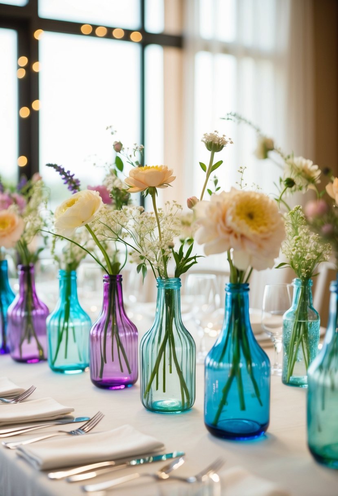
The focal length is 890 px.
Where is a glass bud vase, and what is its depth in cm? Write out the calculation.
Location: (237, 375)
Endpoints: (237, 284), (237, 439)
Size in the image = 439 − 284 = 155 px
Actual size ≈ 21.1 cm
Depth = focal length × actual size / size in the image = 890 × 21.1 / 155 = 121.2 cm
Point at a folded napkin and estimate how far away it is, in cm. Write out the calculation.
Location: (89, 448)
Endpoints: (18, 454), (161, 442)
Size in the image = √((161 − 18)² + (454 − 442)²) = 144 px
Actual size ≈ 18.6 cm
Depth = focal length × actual size / size in the image = 890 × 18.6 / 144 = 115.0 cm
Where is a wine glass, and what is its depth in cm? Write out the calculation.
Location: (275, 317)
Endpoints: (275, 374), (276, 284)
Size in the image = √((276 − 275)² + (374 − 284)²) = 90 px
Actual size ≈ 15.9 cm
Depth = focal length × actual size / size in the image = 890 × 15.9 / 90 = 157.2 cm
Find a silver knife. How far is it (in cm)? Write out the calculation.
Location: (114, 465)
Endpoints: (48, 476), (183, 453)
Size in the image = √((183 − 48)² + (476 − 453)²) = 137 px
Actual size ≈ 17.3 cm
Depth = focal length × actual size / size in the image = 890 × 17.3 / 137 = 112.4 cm
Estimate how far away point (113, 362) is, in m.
1.493
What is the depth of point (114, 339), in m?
1.483
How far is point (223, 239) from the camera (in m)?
1.152
